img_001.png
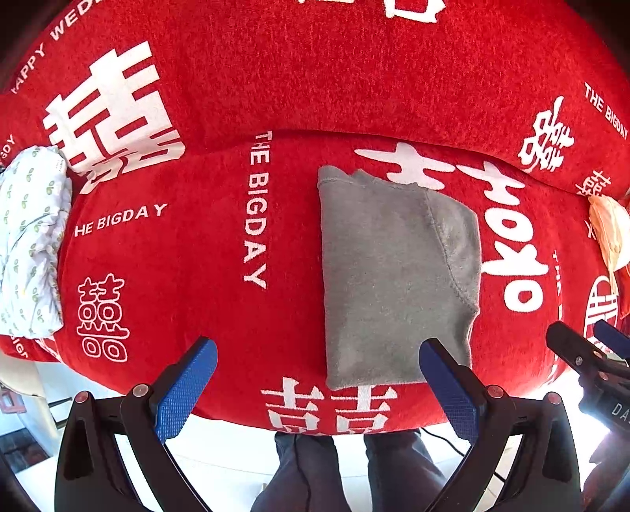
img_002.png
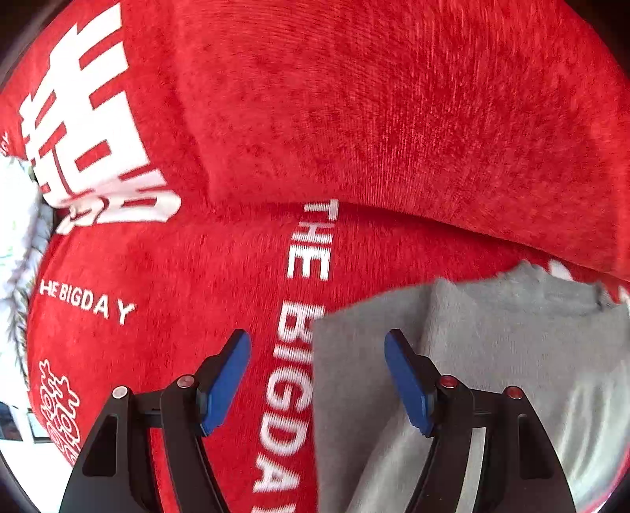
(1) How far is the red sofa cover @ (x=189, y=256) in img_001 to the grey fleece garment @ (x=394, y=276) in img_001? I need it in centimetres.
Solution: around 32.9 cm
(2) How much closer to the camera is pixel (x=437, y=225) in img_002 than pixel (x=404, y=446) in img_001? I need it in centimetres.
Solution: 14.4 cm
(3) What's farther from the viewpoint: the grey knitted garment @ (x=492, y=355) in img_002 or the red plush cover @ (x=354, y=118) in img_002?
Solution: the grey knitted garment
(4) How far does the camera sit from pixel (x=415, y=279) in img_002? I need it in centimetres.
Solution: around 18.1 cm
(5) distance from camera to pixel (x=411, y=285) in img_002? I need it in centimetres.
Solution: around 17.9 cm
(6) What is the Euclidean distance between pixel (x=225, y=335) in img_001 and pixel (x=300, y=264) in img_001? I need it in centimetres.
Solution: around 15.7 cm
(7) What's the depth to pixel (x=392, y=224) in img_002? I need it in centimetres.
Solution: around 20.2 cm
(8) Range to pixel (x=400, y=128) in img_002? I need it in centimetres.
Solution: around 10.6 cm
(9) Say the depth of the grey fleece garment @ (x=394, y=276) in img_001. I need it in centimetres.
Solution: around 29.4 cm
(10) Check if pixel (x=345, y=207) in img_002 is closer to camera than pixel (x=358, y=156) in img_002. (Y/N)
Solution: N
